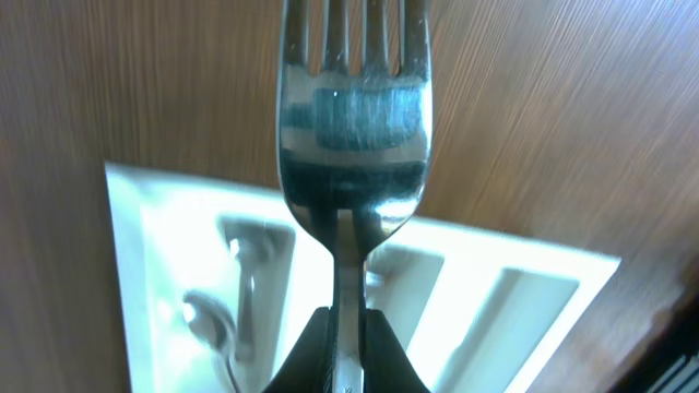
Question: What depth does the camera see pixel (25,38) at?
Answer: 8.6 inches

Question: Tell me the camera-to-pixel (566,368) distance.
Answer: 14.7 inches

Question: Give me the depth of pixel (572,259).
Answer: 9.7 inches

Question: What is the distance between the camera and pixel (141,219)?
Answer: 8.8 inches

